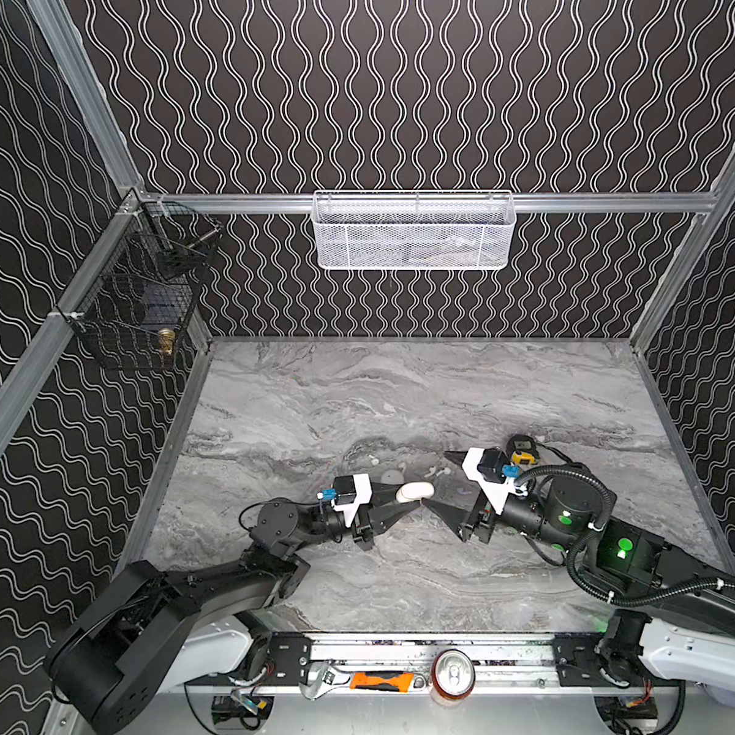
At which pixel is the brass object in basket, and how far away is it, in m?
(165, 335), 0.839 m
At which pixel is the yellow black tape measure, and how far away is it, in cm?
(523, 449), 99.7 cm
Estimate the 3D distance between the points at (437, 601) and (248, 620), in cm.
33.0
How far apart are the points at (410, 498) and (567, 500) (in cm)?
23.5
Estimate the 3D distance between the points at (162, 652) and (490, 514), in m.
0.380
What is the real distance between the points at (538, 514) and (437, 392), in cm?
56.9
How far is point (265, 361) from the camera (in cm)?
118.9
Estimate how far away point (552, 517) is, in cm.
53.4
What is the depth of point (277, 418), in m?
1.070
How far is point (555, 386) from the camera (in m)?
1.144
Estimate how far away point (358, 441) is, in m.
1.032
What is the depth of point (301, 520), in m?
0.614
